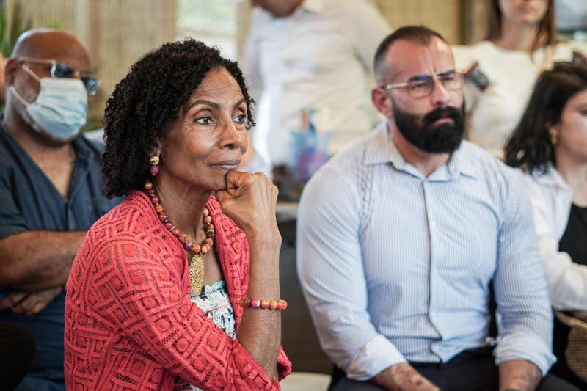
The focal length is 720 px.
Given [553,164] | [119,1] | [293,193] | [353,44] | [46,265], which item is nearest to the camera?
[46,265]

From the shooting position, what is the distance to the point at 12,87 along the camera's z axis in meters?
2.54

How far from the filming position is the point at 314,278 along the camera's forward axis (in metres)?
2.42

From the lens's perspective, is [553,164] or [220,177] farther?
[553,164]

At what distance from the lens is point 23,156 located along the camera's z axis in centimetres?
236

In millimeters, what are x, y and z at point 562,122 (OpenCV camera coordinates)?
(1065, -288, 2865)

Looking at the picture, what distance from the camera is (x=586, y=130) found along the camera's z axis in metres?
2.81

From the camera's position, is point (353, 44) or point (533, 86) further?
point (353, 44)

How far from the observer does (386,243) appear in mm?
2391

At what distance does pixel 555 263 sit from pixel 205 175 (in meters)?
1.54

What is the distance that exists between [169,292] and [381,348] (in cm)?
99

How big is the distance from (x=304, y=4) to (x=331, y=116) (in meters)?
0.65

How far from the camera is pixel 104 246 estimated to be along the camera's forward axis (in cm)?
148

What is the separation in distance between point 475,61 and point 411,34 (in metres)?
0.98

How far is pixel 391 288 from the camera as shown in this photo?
2.38 metres

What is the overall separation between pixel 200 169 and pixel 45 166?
1.03m

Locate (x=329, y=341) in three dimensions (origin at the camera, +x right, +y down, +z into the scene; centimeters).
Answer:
(12, 48, 239)

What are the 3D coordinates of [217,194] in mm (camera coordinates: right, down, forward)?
(-172, -3, 1637)

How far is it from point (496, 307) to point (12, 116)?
1.81 m

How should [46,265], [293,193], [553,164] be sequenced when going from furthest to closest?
1. [293,193]
2. [553,164]
3. [46,265]

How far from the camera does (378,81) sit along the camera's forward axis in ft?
8.67

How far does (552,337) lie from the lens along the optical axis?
249cm

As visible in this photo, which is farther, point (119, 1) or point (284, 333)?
point (119, 1)
